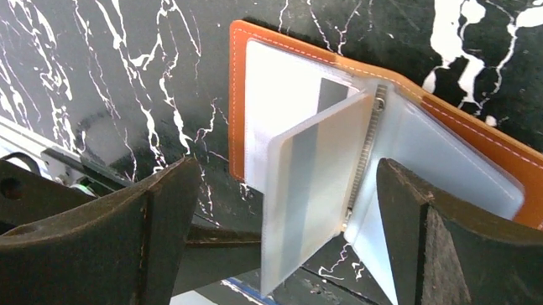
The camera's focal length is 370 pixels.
Which way — right or left — should the gripper move to line up with the open card holder at (x=535, y=168)?
Right.

The upright sleeve at (x=309, y=187) doesn't move. Which way, right or left, does the open card holder at (x=535, y=168) need to travel in the image to reach it?
Left.

